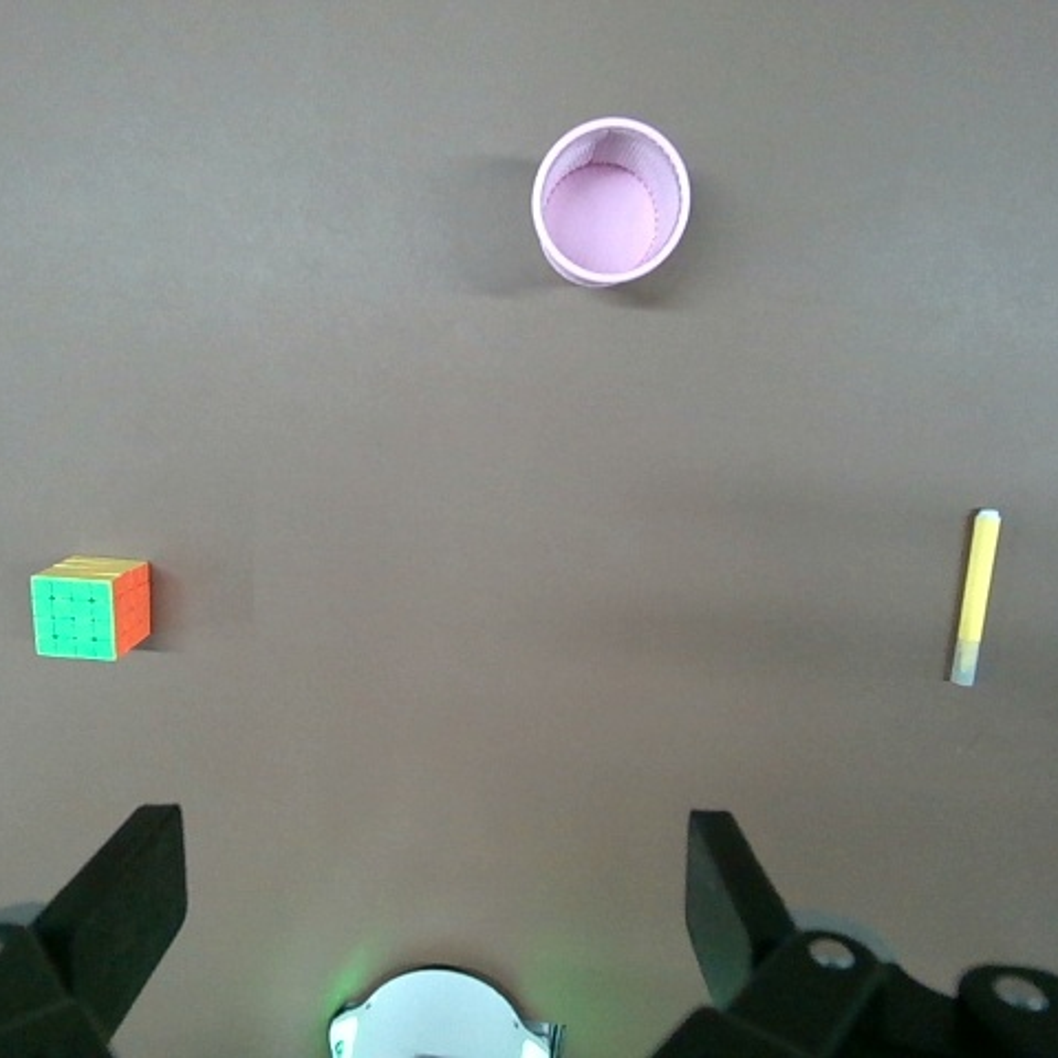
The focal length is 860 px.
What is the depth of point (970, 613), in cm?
61.8
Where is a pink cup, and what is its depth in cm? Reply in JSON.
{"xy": [609, 186], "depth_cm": 57.1}
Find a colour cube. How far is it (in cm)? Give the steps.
Location: (91, 600)
Edge pixels: (91, 558), (91, 657)
Size in pixels = 657 - 558 = 99 px
Physical size ~ 7.4 cm
Depth = focal length * physical size / size in pixels = 860 * 7.4 / 99 = 64.3 cm
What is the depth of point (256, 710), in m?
0.67
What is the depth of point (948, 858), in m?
0.67
